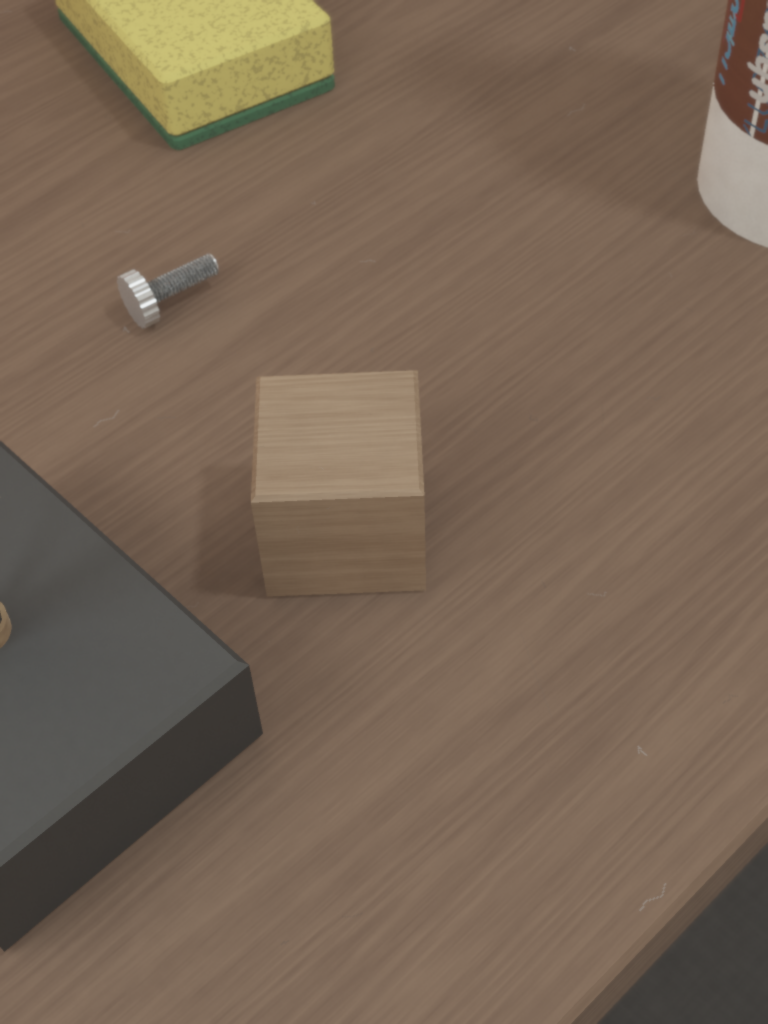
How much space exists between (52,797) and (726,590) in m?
0.20

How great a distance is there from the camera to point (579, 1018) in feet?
1.10

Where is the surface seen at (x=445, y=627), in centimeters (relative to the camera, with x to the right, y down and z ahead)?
(1.7, 3.3, 39.9)

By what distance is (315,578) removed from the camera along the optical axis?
40.0 centimetres

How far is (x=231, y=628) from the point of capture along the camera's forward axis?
1.317 ft

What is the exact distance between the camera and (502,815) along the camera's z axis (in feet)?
1.19

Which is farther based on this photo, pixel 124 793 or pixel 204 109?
pixel 204 109

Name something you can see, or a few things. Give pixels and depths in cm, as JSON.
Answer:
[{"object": "cube", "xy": [339, 483], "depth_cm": 37.4}]

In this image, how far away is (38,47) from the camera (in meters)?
0.58

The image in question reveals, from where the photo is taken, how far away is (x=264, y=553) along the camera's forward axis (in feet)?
1.28

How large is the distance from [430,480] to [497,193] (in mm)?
138

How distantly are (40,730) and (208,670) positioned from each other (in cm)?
4.2

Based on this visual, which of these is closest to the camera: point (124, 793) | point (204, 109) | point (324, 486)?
point (124, 793)

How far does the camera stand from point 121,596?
0.36 meters

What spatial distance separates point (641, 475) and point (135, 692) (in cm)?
17.3

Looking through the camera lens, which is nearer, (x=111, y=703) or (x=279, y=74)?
(x=111, y=703)

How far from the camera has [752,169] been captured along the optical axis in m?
0.47

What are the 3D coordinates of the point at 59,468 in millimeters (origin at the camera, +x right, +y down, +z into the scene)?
(-101, -14, 441)
